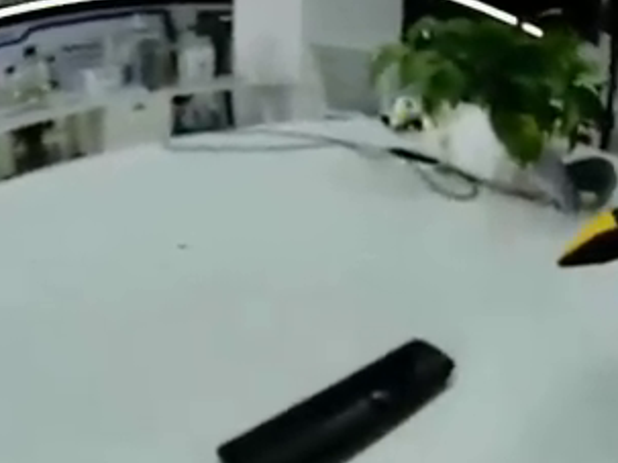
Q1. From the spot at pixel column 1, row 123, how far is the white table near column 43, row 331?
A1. 90.6in

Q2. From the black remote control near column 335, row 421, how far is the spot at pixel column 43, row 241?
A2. 16.3in

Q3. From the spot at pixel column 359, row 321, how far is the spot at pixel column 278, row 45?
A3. 114.2in

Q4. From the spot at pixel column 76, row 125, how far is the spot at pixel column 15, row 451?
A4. 101.8in

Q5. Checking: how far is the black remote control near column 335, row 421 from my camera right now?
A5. 8.2in

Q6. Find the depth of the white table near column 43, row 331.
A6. 11.4in

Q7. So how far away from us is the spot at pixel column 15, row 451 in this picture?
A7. 7.2in

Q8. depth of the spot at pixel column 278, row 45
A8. 112.2in

